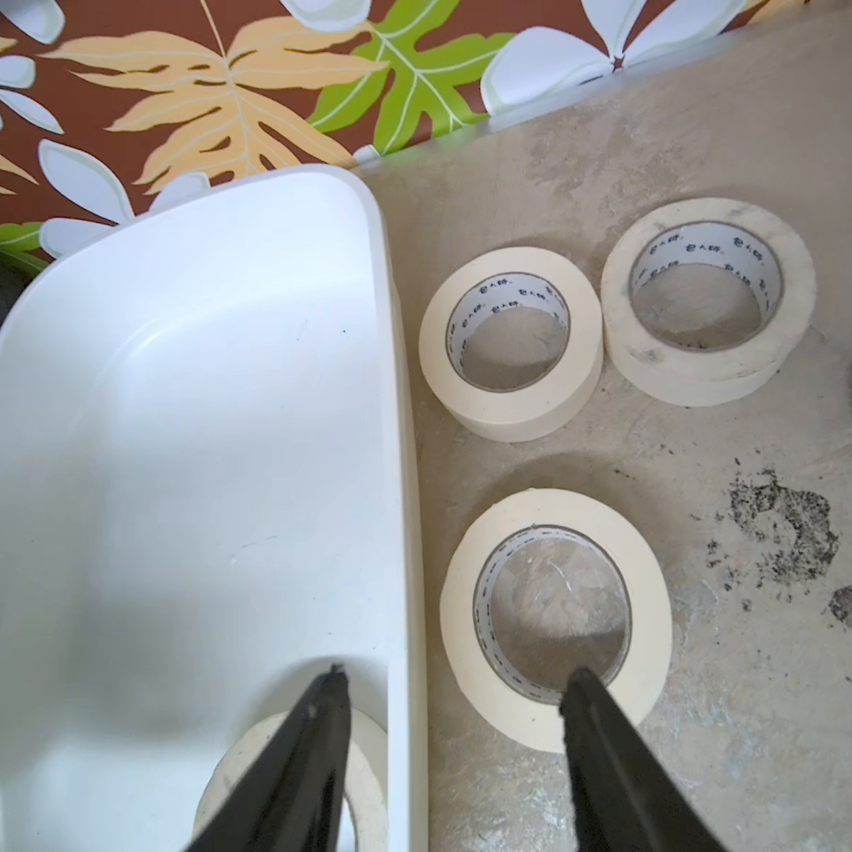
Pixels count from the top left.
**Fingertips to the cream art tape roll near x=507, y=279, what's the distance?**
Approx. 27.1 centimetres

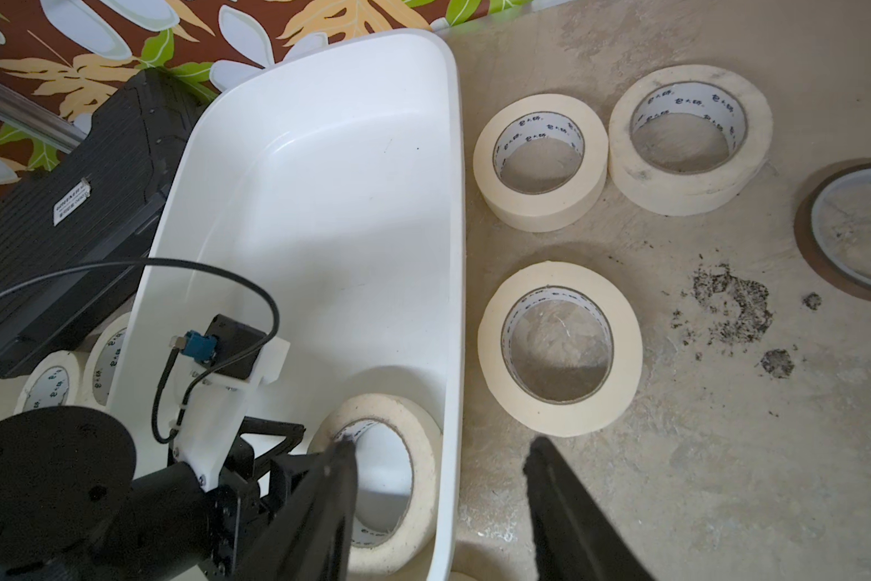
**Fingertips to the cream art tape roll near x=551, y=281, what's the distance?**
Approx. 22.0 centimetres

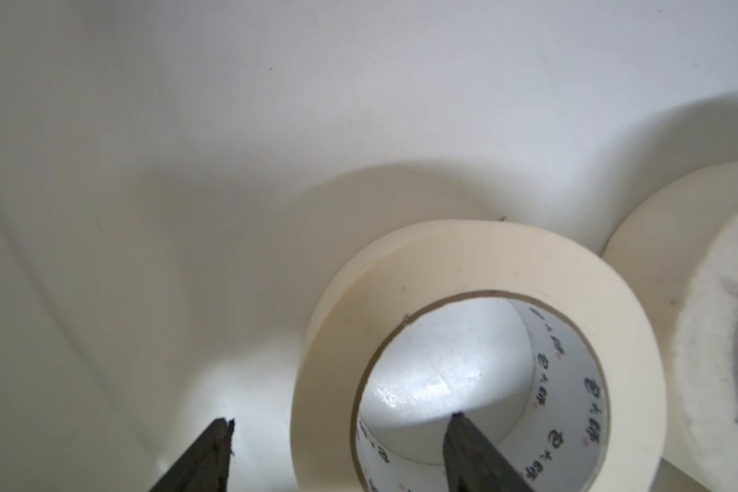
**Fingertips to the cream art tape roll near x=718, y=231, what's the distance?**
Approx. 12.2 centimetres

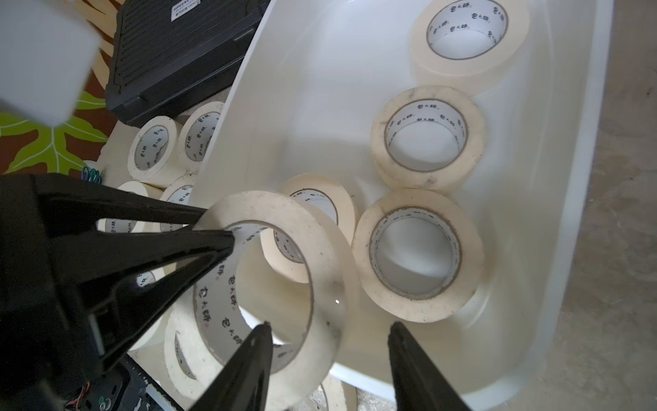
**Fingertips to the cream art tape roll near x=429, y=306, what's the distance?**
Approx. 14.1 centimetres

